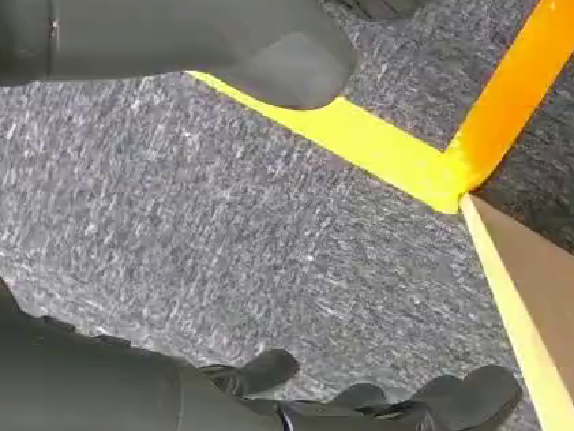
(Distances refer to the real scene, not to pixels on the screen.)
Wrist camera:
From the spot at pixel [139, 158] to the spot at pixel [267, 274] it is 20.7 cm.
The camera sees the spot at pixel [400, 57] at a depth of 64.3 cm.
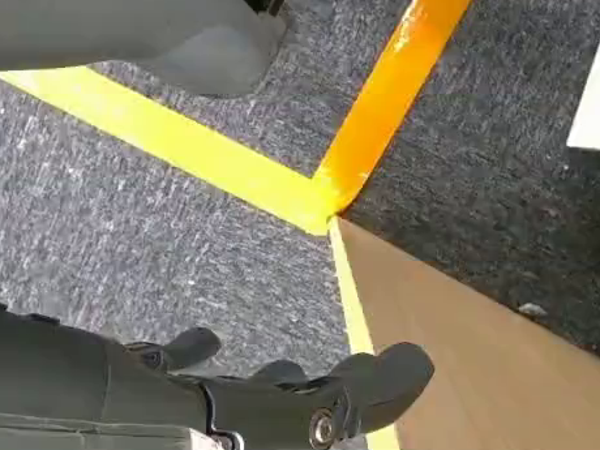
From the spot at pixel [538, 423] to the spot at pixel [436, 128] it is 45.1 cm.
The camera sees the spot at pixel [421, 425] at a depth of 19.7 cm.
